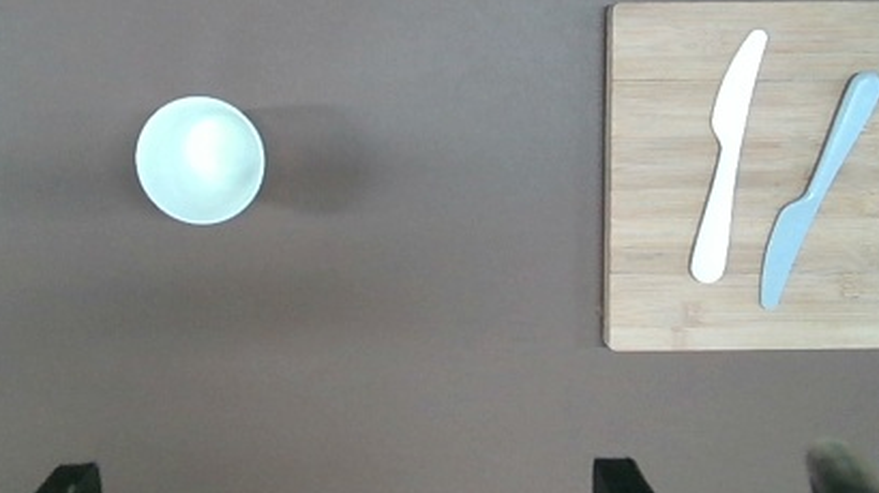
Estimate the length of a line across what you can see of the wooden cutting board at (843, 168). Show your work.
Actual size ≈ 23.4 cm
Edge pixels: (843, 3), (843, 346)
Size in pixels = 346 − 3 = 343 px
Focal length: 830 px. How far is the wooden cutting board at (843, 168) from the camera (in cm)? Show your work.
Distance = focal length × actual size / size in pixels = 830 × 23.4 / 343 = 56.6 cm
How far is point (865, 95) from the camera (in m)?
0.552
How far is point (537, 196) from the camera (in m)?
0.574
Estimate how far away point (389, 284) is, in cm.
58.0
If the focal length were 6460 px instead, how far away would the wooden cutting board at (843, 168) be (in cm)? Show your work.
Distance = focal length × actual size / size in pixels = 6460 × 23.4 / 343 = 440.7 cm
